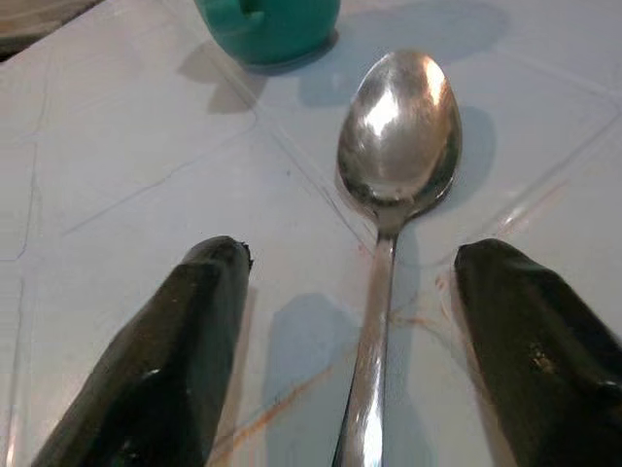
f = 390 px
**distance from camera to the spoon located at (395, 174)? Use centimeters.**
About 12.2 centimeters.

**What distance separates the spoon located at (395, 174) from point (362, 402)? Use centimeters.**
About 6.6 centimeters, straight-line.

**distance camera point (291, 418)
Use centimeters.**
Close to 9.1 centimeters.

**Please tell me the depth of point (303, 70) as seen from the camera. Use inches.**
I'd say 8.0 inches.

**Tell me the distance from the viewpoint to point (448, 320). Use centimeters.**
I'd estimate 9.9 centimeters.

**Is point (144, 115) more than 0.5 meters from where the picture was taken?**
No

